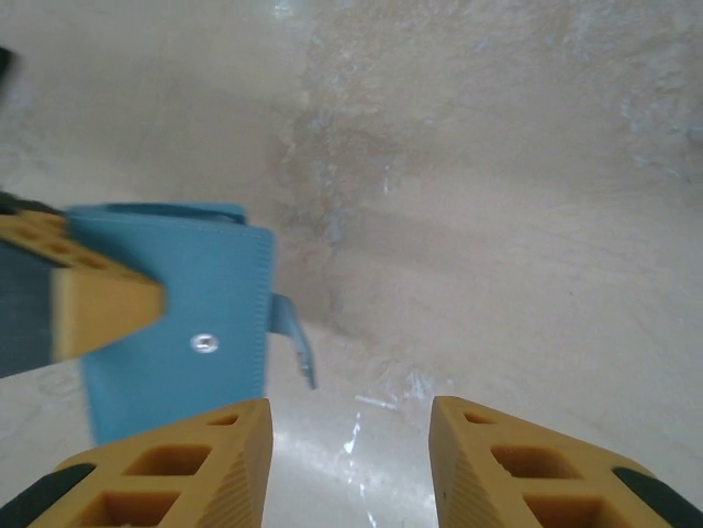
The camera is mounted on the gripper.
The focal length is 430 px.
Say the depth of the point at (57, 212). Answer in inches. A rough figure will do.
8
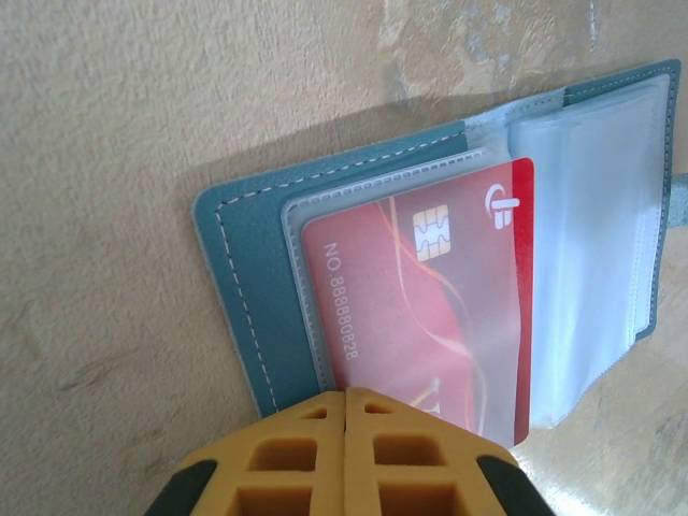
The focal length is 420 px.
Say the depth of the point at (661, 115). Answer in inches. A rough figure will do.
5
